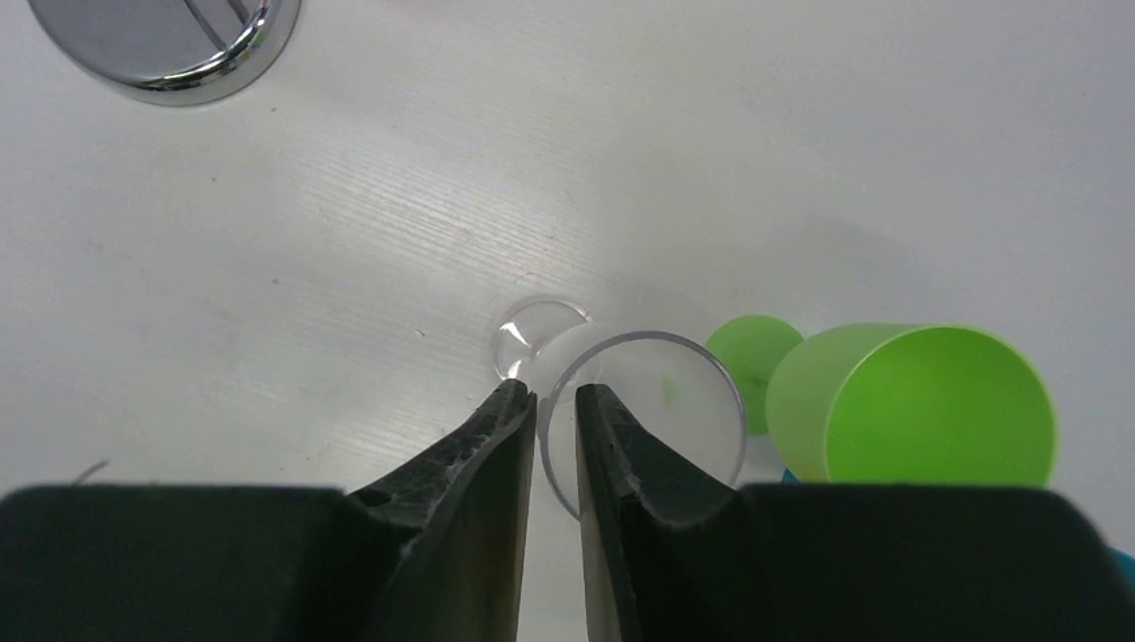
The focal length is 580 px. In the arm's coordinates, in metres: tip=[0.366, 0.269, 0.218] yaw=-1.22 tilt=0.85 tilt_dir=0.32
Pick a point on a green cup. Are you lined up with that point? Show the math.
Green cup: pixel (912, 404)
Where the gripper would land, going straight down: (543, 340)
Error right in the picture ≈ 0.160 m
Error up in the picture ≈ -0.020 m
Picture right, in the arm's axes = (cos(yaw), sin(yaw)) = (cos(-1.22), sin(-1.22)) = (0.344, -0.939)
Picture up, in the arm's axes = (-sin(yaw), cos(yaw)) = (0.939, 0.344)
Move = error right · picture right + error up · picture up = 0.160 · (0.344, -0.939) + (-0.020) · (0.939, 0.344) = (0.036, -0.157) m
Goal = tip + move = (0.366, 0.269) + (0.036, -0.157) = (0.402, 0.112) m
Length of the move = √(0.036² + (-0.157)²) = 0.161 m
Lined up (within 0.02 m)? 0.161 ≥ 0.02, so no
